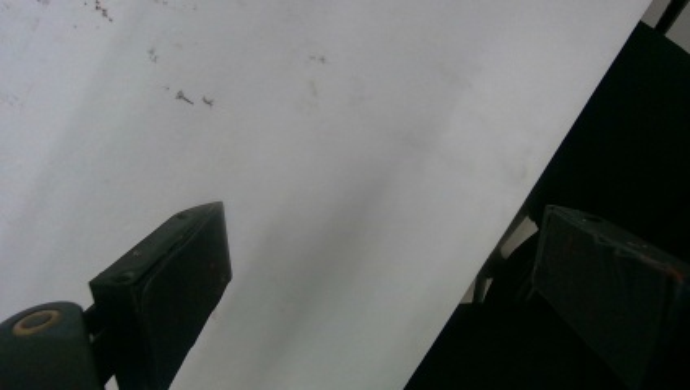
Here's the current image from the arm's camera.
Question: The white sheet at (326, 163) from the spot at (563, 226), distance? Spell it out.
Answer: one hundred fifteen millimetres

Question: Depth to the white sheet at (326, 163), please. Spell it out.
Answer: one hundred eighty millimetres

Question: Less than 96 millimetres from the camera: is that where the spot at (384, 23) is?
Answer: no

